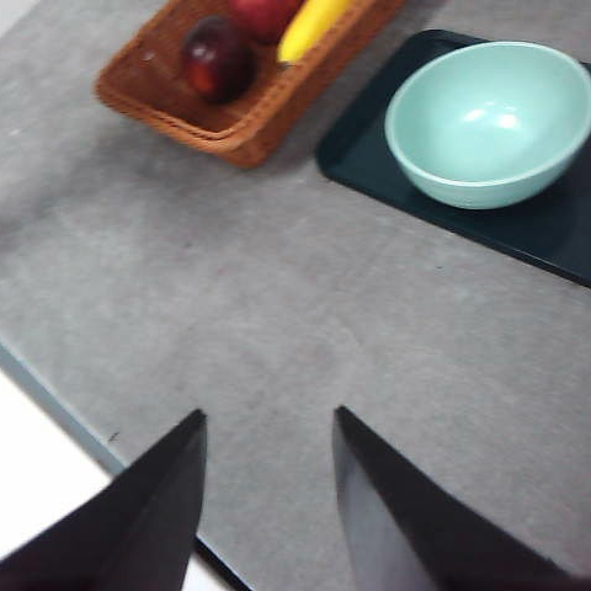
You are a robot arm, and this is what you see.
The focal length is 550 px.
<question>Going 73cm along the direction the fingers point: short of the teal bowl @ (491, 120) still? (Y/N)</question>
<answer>N.</answer>
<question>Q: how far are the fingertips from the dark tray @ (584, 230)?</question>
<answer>30cm.</answer>
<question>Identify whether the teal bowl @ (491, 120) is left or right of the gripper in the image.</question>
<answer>Right.</answer>
